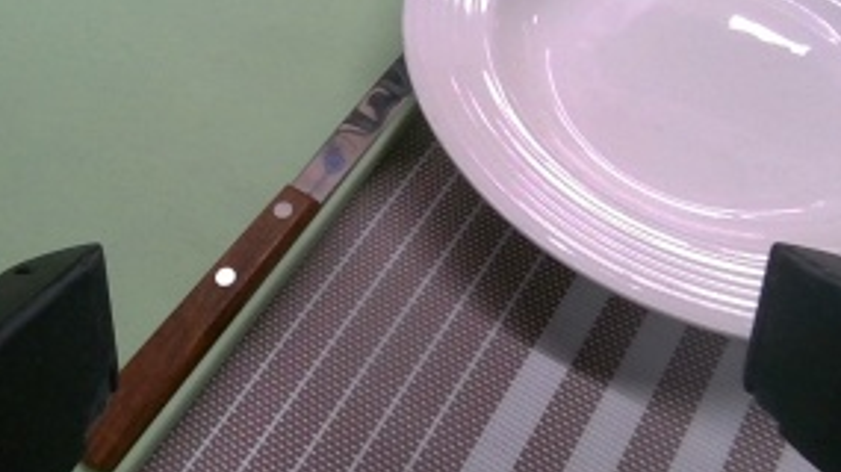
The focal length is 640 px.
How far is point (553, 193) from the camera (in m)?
0.179
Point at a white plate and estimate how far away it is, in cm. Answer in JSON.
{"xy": [700, 42], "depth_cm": 22.9}
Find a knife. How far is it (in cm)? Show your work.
Location: (172, 352)
Edge pixels: (227, 248), (264, 278)
Size in the image = sqrt((264 - 227)^2 + (278 - 248)^2) = 48 px
True size ≈ 1.5 cm
Distance = focal length * true size / size in the image = 640 * 1.5 / 48 = 20.0 cm
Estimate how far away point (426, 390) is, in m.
0.184
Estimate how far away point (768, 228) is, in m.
0.194
